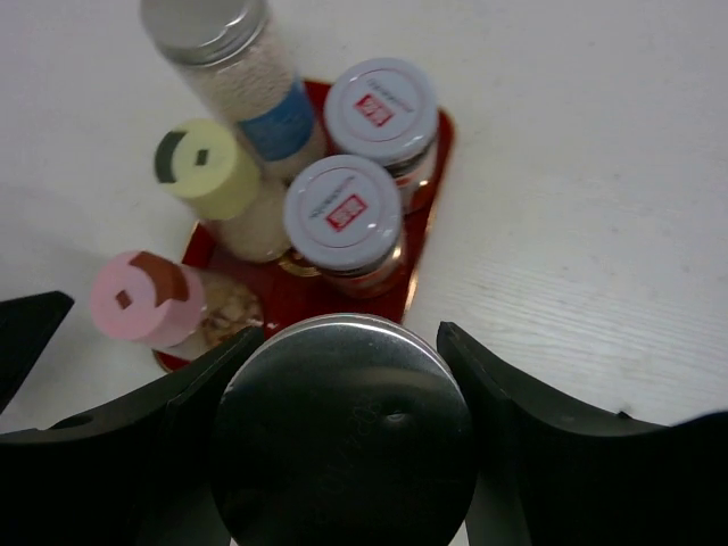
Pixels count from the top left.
Not the length, the width: how wide is the yellow-green cap seen at x=203, y=167?
Answer: ~0.06 m
For the log: distance between the silver cap seen at x=193, y=31 and the pink cap seen at x=148, y=300?
Answer: ~0.13 m
How far is the yellow-green cap seen at x=203, y=167 away from the red tray seen at x=291, y=290?
Answer: ~0.12 m
Range to the yellow-green cap seen at x=203, y=167?
Answer: ~0.23 m
What's farther from the viewpoint: the pink cap seen at x=148, y=300 or the red tray?
Answer: the red tray
